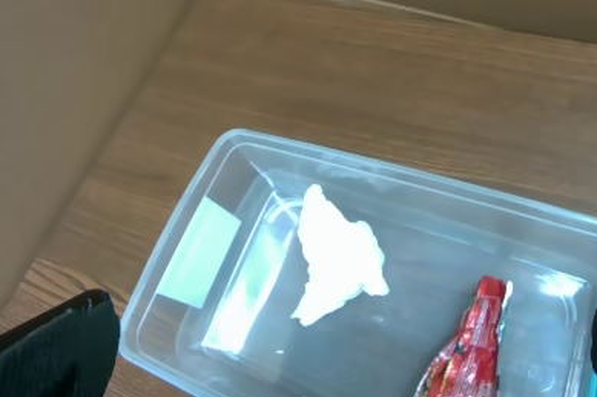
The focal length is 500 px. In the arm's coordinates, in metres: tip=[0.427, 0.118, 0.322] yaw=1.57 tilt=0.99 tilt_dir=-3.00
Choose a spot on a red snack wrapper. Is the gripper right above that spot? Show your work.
Red snack wrapper: pixel (459, 385)
Going straight down, the gripper lands at: (443, 395)
Error right in the picture ≈ 0.012 m
Error up in the picture ≈ 0.007 m
Picture right, in the arm's axes = (cos(yaw), sin(yaw)) = (cos(1.57), sin(1.57)) = (0.001, 1.000)
Picture up, in the arm's axes = (-sin(yaw), cos(yaw)) = (-1.000, 0.001)
Move = error right * picture right + error up * picture up = 0.012 * (0.001, 1.000) + 0.007 * (-1.000, 0.001) = (-0.007, 0.012) m
Target = tip + move = (0.427, 0.118) + (-0.007, 0.012) = (0.420, 0.130) m
Length of the move = sqrt((-0.007)^2 + 0.012^2) = 0.014 m
Lined up (within 0.02 m)? 0.014 < 0.02, so yes
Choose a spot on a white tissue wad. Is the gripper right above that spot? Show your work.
White tissue wad: pixel (341, 249)
Going straight down, the gripper lands at: (443, 395)
Error right in the picture ≈ -0.071 m
Error up in the picture ≈ 0.104 m
Picture right, in the arm's axes = (cos(yaw), sin(yaw)) = (cos(1.57), sin(1.57)) = (0.001, 1.000)
Picture up, in the arm's axes = (-sin(yaw), cos(yaw)) = (-1.000, 0.001)
Move = error right * picture right + error up * picture up = -0.071 * (0.001, 1.000) + 0.104 * (-1.000, 0.001) = (-0.104, -0.071) m
Target = tip + move = (0.427, 0.118) + (-0.104, -0.071) = (0.323, 0.047) m
Length of the move = sqrt((-0.104)^2 + (-0.071)^2) = 0.126 m
Lined up (within 0.02 m)? 0.126 >= 0.02, so no
